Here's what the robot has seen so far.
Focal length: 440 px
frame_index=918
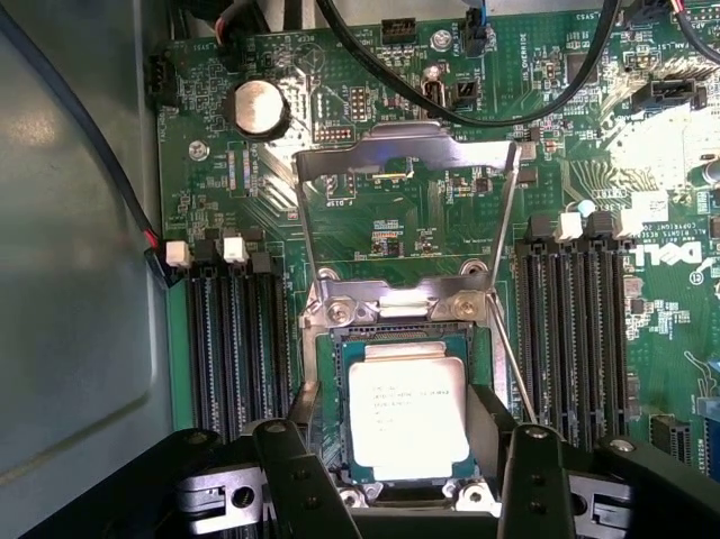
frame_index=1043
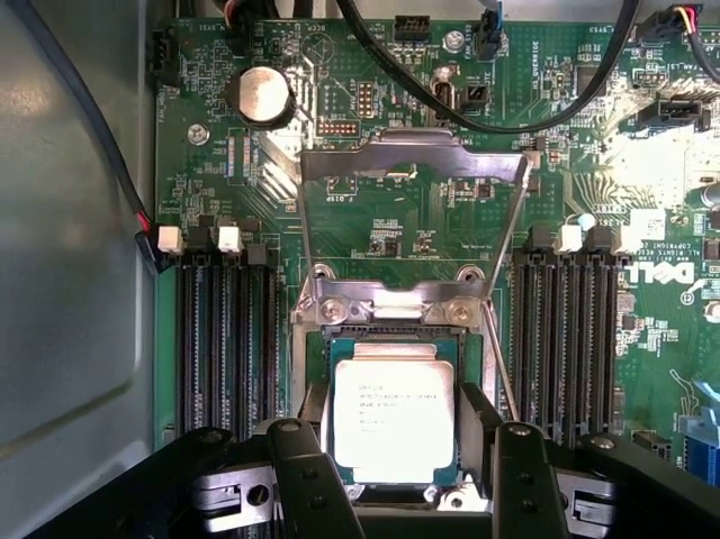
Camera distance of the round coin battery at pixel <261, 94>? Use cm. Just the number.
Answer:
16.0
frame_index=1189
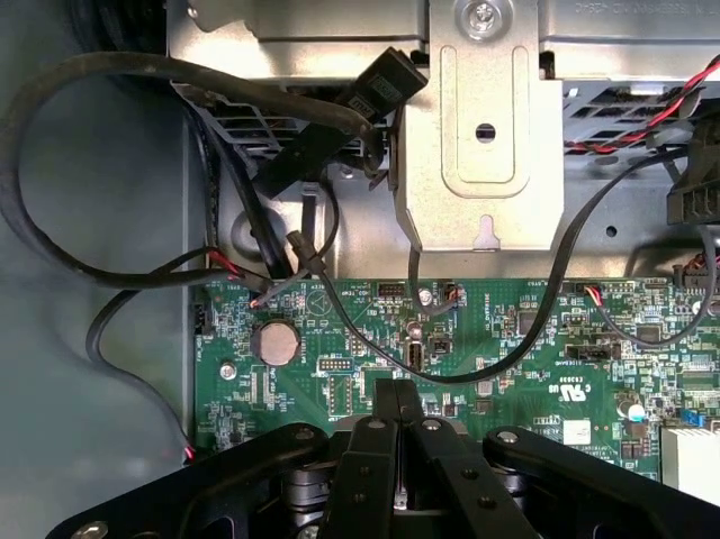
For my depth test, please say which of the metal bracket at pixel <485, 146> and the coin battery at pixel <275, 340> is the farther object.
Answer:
coin battery
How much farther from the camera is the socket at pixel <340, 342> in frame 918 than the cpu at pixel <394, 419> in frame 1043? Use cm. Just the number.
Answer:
2.9
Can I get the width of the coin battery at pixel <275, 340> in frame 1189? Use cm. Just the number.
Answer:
2.3
